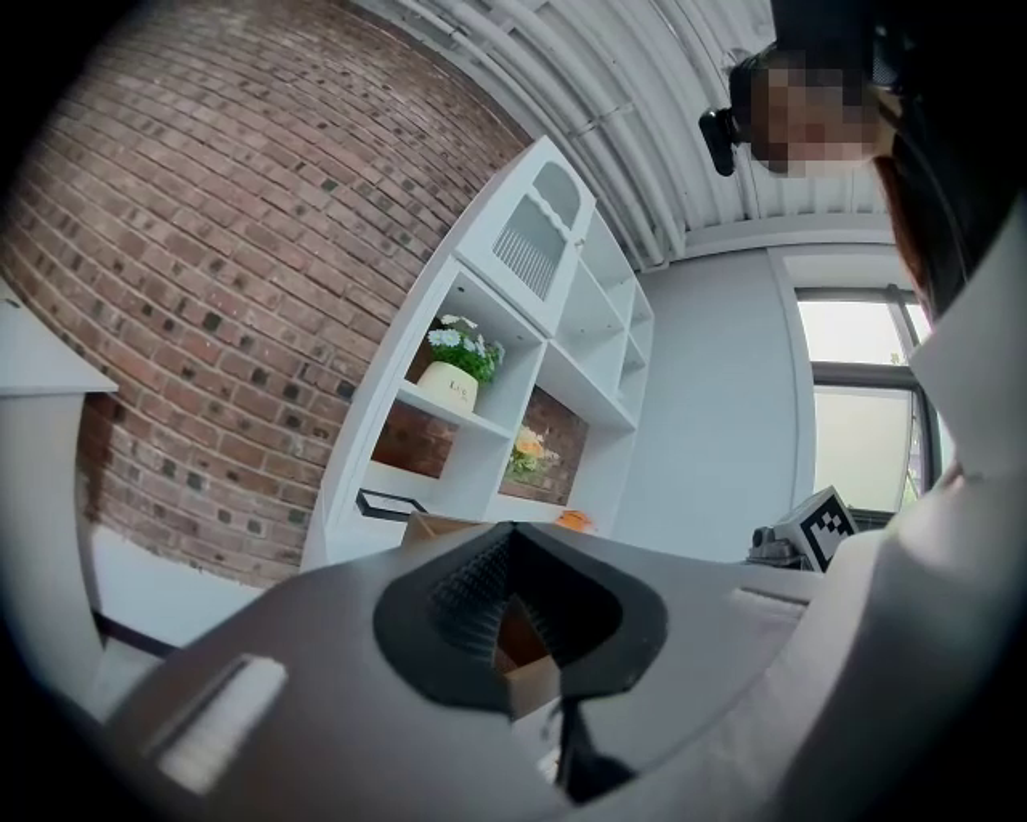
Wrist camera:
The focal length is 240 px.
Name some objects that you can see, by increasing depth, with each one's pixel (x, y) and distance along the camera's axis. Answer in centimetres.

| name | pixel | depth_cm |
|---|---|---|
| white flower pot | [450, 386] | 46.0 |
| white shelf cabinet | [531, 259] | 52.5 |
| orange flower bouquet | [528, 455] | 60.1 |
| orange object | [572, 519] | 95.5 |

